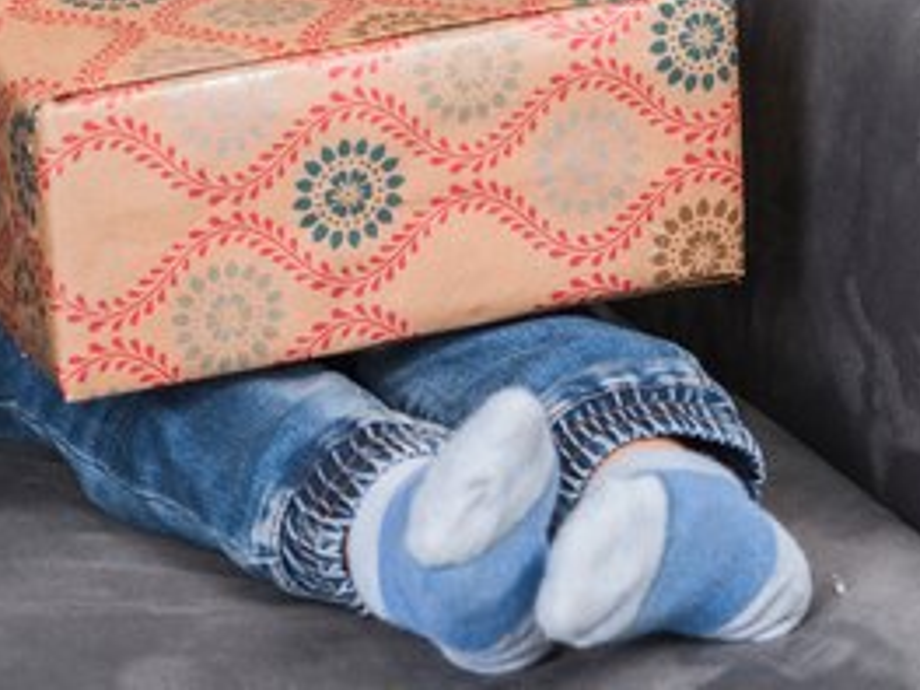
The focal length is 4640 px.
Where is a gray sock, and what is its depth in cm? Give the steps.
Location: (669, 558)
Edges: (547, 555), (806, 562)
Size in the image = sqrt((806 - 547)^2 + (562 - 555)^2) = 259 px
Real size ≈ 8.9 cm
Depth = focal length * real size / size in the image = 4640 * 8.9 / 259 = 159.4 cm
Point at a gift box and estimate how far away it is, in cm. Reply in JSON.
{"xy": [323, 131], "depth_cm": 165.1}
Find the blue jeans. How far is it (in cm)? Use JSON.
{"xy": [232, 425], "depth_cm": 169.0}
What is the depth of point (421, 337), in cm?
175.6
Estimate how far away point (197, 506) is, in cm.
168.6
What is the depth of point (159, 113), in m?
1.621
